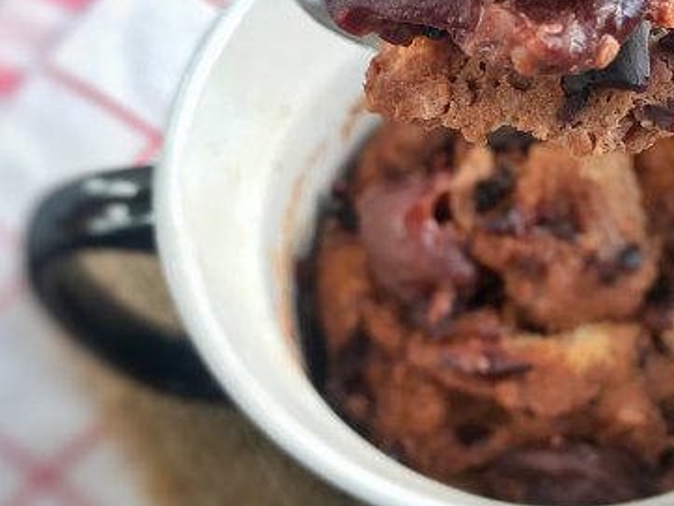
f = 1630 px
depth excess of the chocolate bread pudding at (553,310) over the chocolate chip at (617,70): 4.5 cm
depth of the chocolate cake piece at (590,14): 14.2 cm
distance the chocolate bread pudding at (553,310) to the chocolate cake piece at (590,14): 5.7 cm
